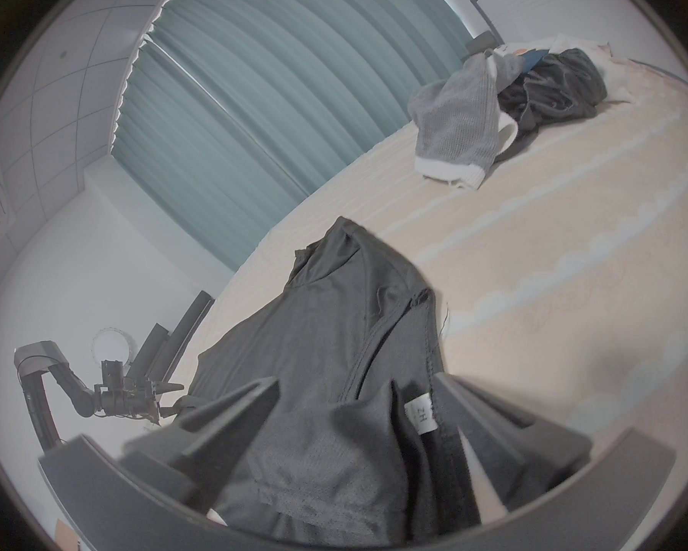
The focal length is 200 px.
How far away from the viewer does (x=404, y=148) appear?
0.487m

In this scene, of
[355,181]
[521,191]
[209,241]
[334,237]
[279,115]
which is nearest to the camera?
[521,191]

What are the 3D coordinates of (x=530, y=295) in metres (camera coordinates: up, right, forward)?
(-0.011, 0.108, 0.087)

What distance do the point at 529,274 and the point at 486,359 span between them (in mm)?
61

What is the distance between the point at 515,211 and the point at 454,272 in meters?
0.078

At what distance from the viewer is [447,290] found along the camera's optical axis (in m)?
0.133

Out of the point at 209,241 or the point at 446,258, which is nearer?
the point at 446,258

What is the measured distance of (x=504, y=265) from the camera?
0.111 m

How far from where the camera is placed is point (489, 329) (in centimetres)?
9.5

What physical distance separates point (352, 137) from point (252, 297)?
133.6 cm

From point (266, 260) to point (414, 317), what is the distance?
0.664m

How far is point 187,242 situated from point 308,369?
2.710m

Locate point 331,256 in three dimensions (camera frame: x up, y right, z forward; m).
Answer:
(0.028, -0.019, 0.295)

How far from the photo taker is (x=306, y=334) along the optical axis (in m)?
0.215

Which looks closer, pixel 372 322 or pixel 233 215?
pixel 372 322

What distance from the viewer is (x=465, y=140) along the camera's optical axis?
0.185m

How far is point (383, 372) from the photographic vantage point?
0.410ft

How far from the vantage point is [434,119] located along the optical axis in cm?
20.4

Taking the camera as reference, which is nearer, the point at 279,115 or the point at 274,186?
the point at 279,115

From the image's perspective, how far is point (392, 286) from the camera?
0.539 ft

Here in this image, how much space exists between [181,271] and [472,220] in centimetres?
270.8

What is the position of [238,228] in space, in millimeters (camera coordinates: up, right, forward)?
(508, -1131, 1950)

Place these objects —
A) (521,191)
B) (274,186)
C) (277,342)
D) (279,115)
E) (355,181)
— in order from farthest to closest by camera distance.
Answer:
1. (274,186)
2. (279,115)
3. (355,181)
4. (277,342)
5. (521,191)
